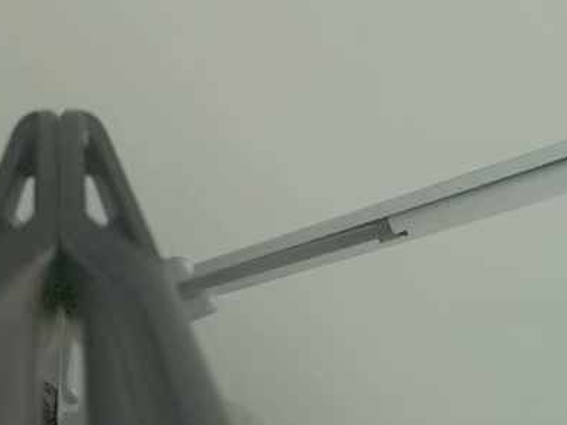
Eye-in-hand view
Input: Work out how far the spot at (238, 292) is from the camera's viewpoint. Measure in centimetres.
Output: 102.7 cm
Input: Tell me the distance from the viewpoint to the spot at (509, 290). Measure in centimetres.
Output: 105.5 cm
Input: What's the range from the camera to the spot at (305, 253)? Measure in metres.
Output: 0.984 m
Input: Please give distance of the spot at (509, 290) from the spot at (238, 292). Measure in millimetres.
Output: 345 mm
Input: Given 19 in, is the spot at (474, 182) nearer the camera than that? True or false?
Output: False
